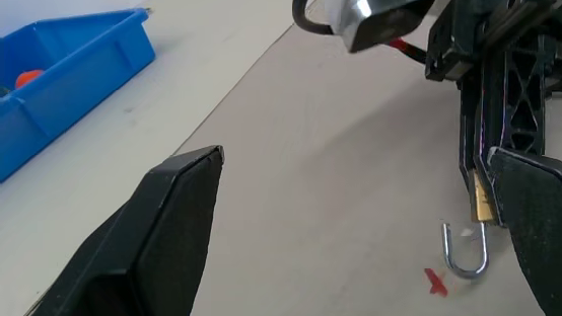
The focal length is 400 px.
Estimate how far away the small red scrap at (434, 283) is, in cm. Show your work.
Physical size ≈ 1.3 cm
Edge pixels: (427, 268), (441, 296)
Size in pixels = √((441 - 427)² + (296 - 268)²) = 31 px
Depth = focal length · physical size / size in pixels = 400 · 1.3 / 31 = 16.8 cm
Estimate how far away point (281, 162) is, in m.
0.263
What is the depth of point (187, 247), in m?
0.076
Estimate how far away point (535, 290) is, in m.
0.084
